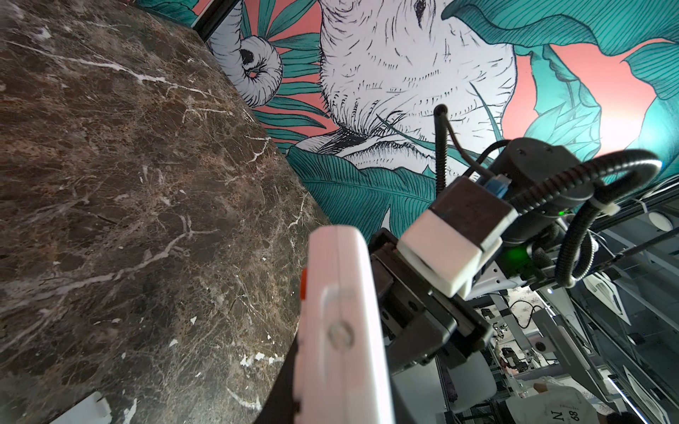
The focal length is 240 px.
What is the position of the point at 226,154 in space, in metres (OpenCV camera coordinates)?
(-0.204, -0.089, 0.457)

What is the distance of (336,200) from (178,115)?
0.477 meters

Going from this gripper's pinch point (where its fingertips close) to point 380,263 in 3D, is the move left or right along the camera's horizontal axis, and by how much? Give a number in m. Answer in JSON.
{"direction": "right", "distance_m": 0.037}

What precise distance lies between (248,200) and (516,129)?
2.228 feet

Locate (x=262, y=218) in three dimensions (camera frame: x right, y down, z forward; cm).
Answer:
(-13.4, 2.6, 45.6)

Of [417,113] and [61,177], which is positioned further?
[417,113]

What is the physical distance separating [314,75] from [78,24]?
0.457m

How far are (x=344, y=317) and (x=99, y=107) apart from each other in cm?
39.6

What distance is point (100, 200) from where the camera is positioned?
24.8 centimetres

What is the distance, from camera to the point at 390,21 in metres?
0.585

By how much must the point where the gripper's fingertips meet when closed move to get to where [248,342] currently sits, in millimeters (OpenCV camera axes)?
(-108, 116, 215)

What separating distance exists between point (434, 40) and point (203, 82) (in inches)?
21.49

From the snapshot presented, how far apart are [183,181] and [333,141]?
44.8cm

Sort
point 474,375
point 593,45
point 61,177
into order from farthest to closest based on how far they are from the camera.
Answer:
point 474,375
point 593,45
point 61,177

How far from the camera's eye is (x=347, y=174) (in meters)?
0.735

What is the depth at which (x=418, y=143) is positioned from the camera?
670 mm

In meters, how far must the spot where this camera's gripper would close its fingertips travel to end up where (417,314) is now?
0.094

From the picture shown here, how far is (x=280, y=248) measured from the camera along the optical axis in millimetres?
457

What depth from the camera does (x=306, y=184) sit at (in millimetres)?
772

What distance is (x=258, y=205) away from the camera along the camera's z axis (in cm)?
46.7

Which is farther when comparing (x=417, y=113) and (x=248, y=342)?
(x=417, y=113)

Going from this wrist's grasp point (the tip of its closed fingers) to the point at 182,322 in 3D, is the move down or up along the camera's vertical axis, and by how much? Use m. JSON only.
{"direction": "down", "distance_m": 0.068}

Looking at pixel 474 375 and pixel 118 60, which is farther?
pixel 474 375

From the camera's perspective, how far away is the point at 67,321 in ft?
0.619

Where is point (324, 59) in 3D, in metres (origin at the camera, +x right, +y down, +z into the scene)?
(-0.020, -0.362, 0.638)

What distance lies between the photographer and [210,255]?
0.323 meters

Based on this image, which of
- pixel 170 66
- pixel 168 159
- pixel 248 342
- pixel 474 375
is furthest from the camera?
pixel 474 375
